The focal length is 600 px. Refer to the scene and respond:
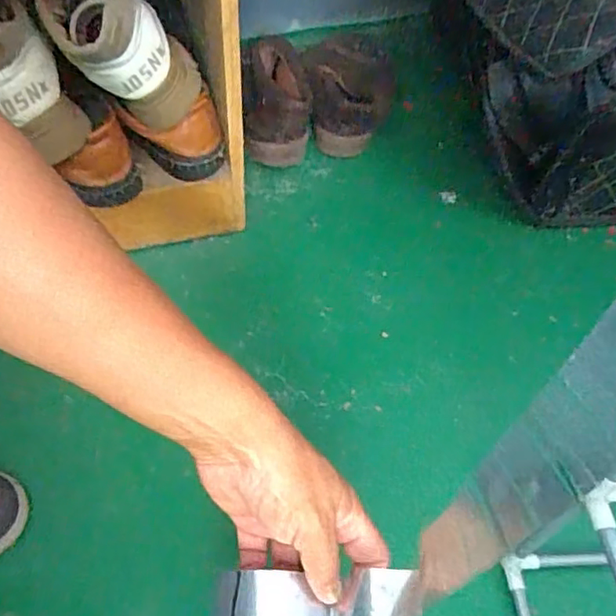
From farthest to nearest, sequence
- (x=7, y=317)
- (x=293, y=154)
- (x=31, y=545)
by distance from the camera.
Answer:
1. (x=293, y=154)
2. (x=31, y=545)
3. (x=7, y=317)

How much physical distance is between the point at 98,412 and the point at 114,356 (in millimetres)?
314

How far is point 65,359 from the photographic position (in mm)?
308

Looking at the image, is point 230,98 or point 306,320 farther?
point 306,320

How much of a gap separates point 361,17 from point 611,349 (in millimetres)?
983

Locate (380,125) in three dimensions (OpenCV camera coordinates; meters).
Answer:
(0.094, -0.247, 0.849)

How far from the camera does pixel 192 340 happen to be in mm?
335

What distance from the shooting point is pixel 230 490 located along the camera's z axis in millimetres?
364

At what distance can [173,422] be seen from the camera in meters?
0.343

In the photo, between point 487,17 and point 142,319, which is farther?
point 487,17

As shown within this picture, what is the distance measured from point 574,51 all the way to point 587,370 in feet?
1.641

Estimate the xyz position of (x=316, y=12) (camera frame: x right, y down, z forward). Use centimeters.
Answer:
(0.8, -50.6, 107.5)

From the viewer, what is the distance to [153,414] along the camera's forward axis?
33.7 centimetres

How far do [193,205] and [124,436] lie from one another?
27.7 centimetres

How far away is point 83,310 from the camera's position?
295 mm

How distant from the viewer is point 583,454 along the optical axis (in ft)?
0.820

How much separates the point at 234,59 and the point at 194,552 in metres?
0.459

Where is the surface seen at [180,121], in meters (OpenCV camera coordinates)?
(-0.137, -0.195, 0.639)

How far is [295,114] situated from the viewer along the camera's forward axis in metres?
0.796

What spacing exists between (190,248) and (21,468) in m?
0.325

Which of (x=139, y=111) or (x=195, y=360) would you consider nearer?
(x=195, y=360)

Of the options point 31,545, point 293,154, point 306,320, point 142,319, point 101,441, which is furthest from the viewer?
point 293,154

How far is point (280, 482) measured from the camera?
0.341 metres
